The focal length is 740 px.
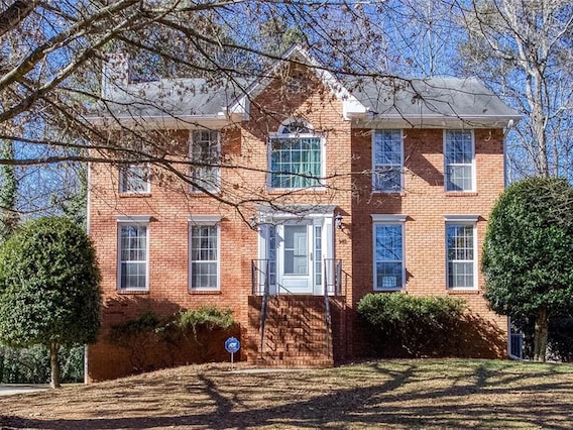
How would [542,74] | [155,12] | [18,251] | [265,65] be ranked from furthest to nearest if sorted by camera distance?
[542,74] > [18,251] > [265,65] > [155,12]

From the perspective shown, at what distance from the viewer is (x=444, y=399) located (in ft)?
36.1

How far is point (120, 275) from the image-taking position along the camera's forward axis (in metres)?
18.2

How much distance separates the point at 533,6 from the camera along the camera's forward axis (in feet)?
68.6

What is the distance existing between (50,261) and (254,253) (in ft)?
14.8

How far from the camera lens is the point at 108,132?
10.0 meters

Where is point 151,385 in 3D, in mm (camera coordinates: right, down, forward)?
(-2402, 3033, 13284)

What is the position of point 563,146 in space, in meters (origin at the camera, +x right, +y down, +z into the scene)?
(9.61, -2.36, 25.64)

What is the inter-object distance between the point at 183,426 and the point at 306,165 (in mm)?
9002

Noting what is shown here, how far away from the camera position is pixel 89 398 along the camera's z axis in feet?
40.2

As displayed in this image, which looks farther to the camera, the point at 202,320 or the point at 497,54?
the point at 497,54

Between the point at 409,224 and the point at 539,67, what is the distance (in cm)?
778

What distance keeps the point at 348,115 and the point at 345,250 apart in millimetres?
3131

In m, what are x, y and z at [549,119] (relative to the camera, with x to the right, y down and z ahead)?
(8.51, -3.09, 23.95)

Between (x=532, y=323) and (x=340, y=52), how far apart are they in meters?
13.5

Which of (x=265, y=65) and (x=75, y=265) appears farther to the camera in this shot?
(x=75, y=265)

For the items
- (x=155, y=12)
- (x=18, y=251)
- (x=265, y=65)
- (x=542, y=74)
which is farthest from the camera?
(x=542, y=74)

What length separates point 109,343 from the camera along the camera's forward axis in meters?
17.8

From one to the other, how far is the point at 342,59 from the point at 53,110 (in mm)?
3841

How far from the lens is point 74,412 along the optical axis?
1088 cm

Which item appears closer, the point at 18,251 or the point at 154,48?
the point at 154,48

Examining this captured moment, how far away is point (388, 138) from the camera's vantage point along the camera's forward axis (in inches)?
716

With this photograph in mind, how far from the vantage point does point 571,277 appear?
51.6ft
